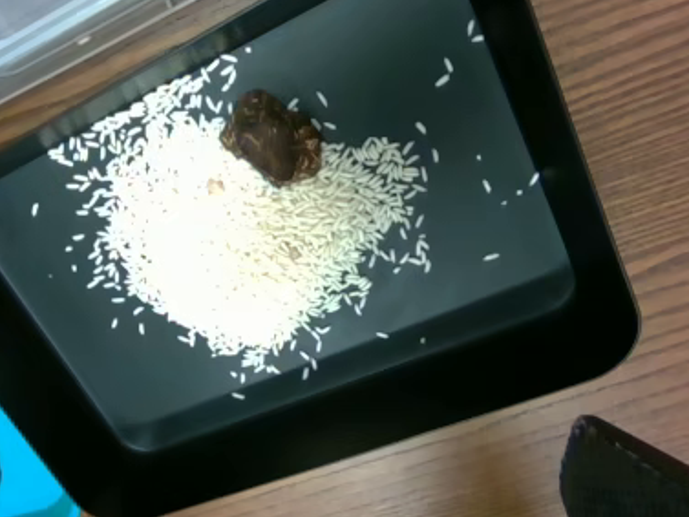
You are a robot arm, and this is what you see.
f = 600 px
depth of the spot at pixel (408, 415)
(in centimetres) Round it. Approximately 28 cm.
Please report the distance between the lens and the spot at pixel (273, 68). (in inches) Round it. Approximately 9 in.
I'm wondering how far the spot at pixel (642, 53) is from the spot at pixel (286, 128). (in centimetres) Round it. Approximately 14 cm.
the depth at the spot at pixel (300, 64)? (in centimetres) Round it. Approximately 24 cm.
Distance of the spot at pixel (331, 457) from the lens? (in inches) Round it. Approximately 11 in.
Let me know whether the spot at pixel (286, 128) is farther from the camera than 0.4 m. No.
